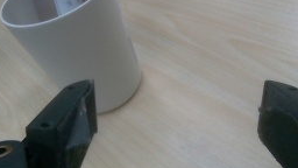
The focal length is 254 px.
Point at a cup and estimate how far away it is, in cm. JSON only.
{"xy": [77, 43], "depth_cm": 16.1}
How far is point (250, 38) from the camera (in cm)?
23.5
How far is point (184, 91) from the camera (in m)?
0.212
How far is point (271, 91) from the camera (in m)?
0.091
